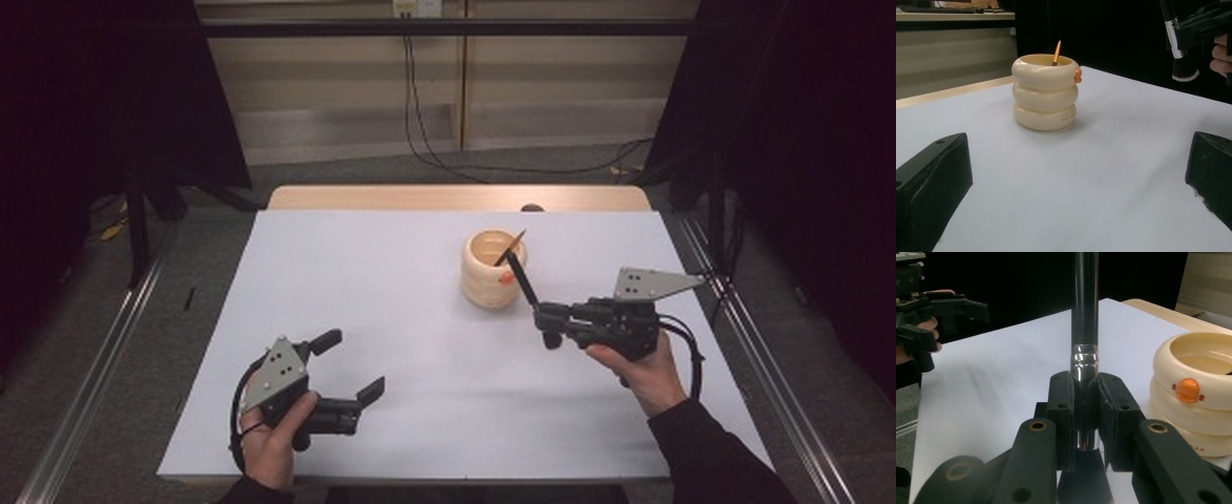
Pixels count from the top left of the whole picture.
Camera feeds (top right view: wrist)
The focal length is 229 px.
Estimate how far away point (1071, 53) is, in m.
1.363
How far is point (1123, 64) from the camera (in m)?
1.057
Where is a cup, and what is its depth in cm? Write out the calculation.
Position in the image: (1044, 91)
Endpoints: (1013, 92), (1078, 92)
Size in pixels = 1078 - 1013 = 65 px
Actual size ≈ 9.7 cm
Depth = focal length * actual size / size in pixels = 229 * 9.7 / 65 = 34.2 cm
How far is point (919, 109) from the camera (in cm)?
38.8
